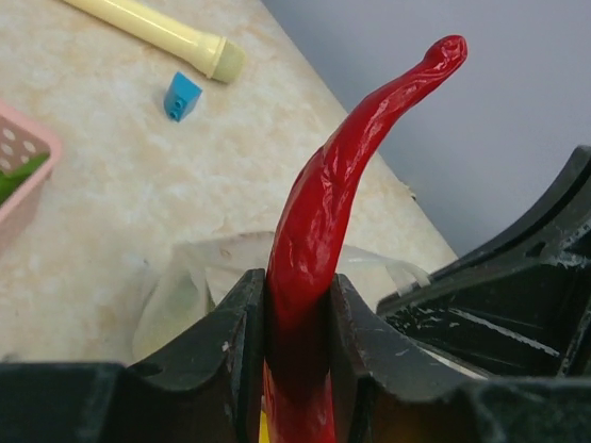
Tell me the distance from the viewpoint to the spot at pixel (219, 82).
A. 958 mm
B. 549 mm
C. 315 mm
B.
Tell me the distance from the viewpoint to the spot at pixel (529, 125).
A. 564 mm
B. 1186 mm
A.
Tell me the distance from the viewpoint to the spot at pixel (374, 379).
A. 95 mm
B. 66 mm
B.
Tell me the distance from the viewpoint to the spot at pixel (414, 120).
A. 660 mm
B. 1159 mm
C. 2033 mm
A.
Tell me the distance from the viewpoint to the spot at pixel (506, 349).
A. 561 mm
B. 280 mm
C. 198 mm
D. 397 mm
C.
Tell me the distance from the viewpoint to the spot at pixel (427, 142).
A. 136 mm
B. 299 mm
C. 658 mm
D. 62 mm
C.
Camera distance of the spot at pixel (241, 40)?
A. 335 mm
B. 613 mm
B.
